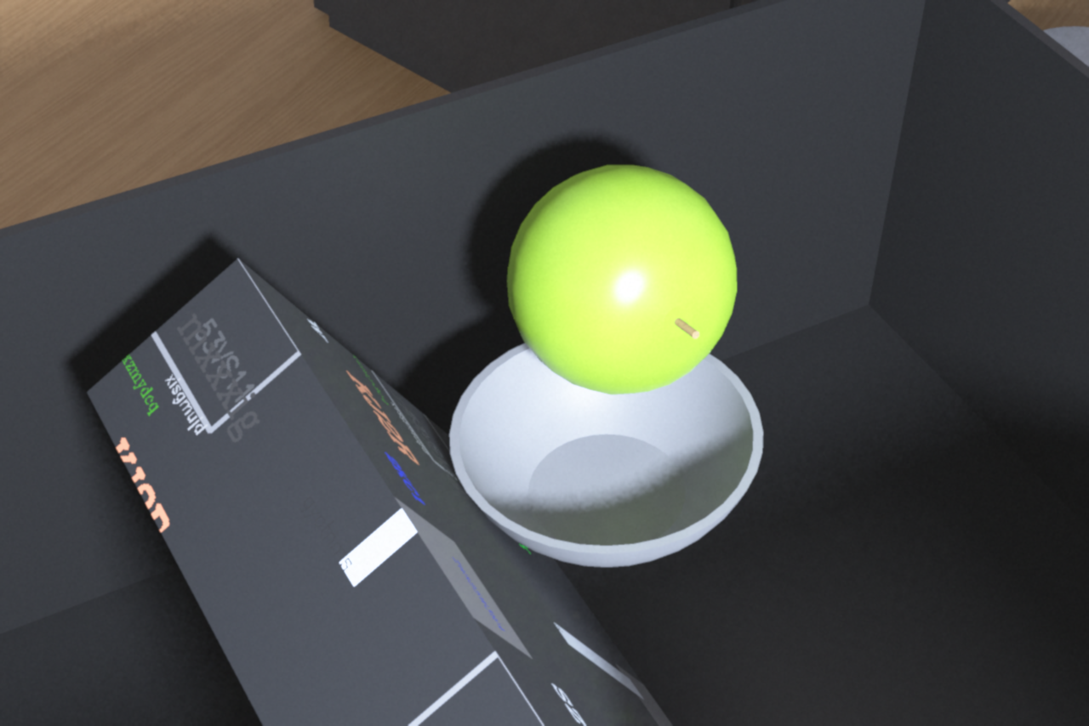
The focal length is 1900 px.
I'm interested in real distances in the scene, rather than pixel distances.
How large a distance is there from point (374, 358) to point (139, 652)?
0.425ft

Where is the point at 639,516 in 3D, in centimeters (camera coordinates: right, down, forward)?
(3.1, 4.9, 61.0)

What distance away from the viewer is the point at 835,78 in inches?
27.13

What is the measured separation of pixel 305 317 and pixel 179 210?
0.051m

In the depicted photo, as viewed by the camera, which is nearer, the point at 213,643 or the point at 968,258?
the point at 213,643

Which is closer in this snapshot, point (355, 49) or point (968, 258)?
point (968, 258)

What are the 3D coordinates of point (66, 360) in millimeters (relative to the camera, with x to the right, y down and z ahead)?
(-149, -1, 594)

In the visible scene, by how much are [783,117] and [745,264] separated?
2.66 inches

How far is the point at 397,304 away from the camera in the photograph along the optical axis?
0.651m

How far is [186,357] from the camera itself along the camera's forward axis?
54.3 centimetres

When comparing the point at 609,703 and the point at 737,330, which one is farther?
the point at 737,330

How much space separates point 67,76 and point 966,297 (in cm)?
43.8

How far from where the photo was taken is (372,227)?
2.042 feet

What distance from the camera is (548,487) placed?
2.036 feet

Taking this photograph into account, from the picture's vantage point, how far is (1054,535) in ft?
2.295

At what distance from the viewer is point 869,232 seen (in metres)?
0.758

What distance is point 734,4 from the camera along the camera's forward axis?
0.748 meters
